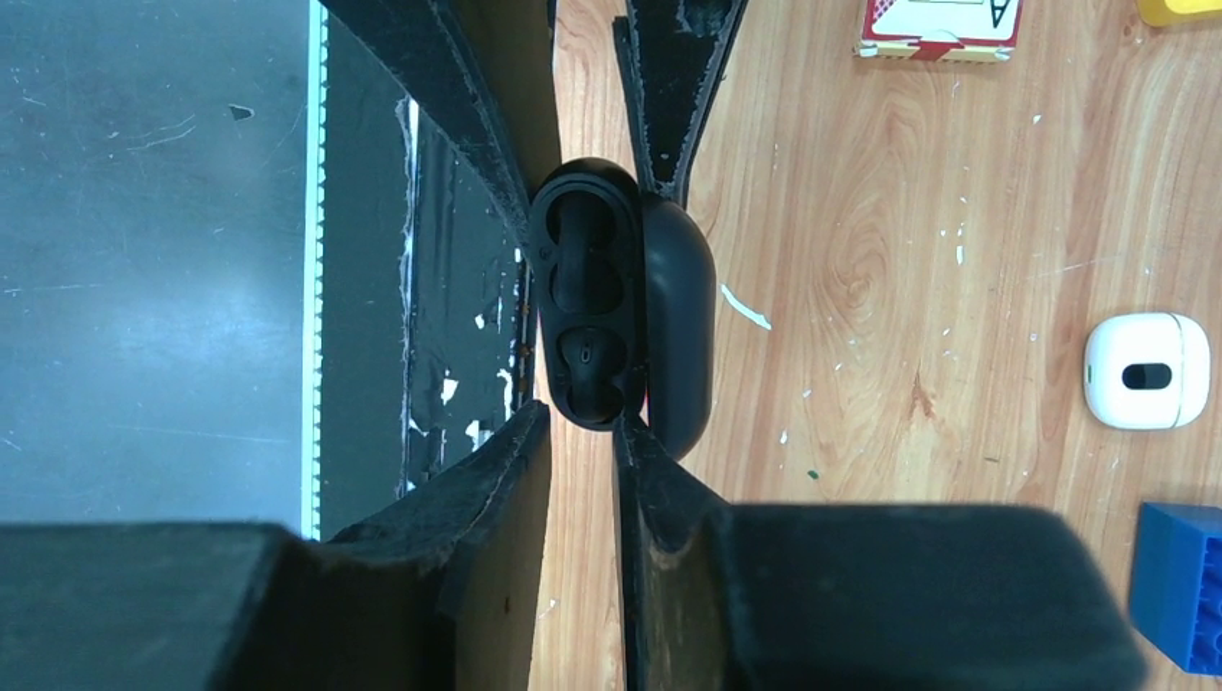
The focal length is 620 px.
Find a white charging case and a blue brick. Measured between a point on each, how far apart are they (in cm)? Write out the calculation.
White charging case: at (1147, 349), depth ≈ 27.3 cm
Blue brick: at (1178, 560), depth ≈ 27.3 cm
Difference across the image ≈ 9.5 cm
Depth difference = 27.3 - 27.3 = 0.0 cm
Total distance = sqrt(difference across the image^2 + depth difference^2) = sqrt(9.5^2 + 0.0^2) = 9.5 cm
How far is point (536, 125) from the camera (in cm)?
13.3
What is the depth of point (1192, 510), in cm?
28.8
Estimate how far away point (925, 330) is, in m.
0.308
